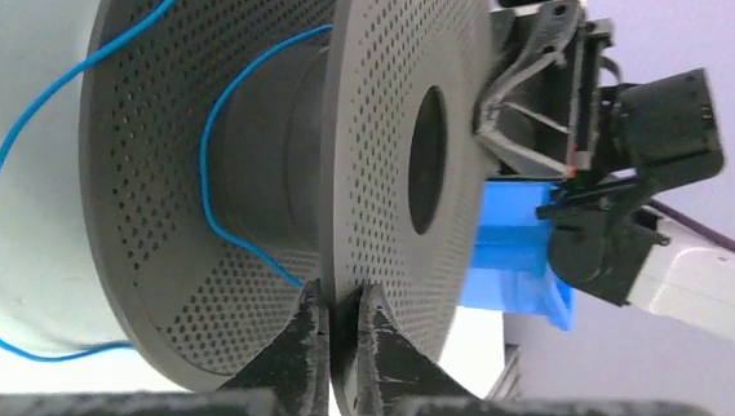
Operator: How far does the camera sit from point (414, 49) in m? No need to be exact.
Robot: 0.16 m
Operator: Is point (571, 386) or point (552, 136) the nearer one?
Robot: point (552, 136)
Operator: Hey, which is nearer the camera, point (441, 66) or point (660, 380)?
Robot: point (441, 66)
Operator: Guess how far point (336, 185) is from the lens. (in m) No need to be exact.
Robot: 0.12 m
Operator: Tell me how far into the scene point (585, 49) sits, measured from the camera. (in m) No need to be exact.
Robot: 0.33 m
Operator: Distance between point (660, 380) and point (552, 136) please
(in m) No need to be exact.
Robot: 0.59 m
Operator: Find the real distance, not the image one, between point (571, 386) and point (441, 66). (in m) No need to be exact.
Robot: 0.73 m
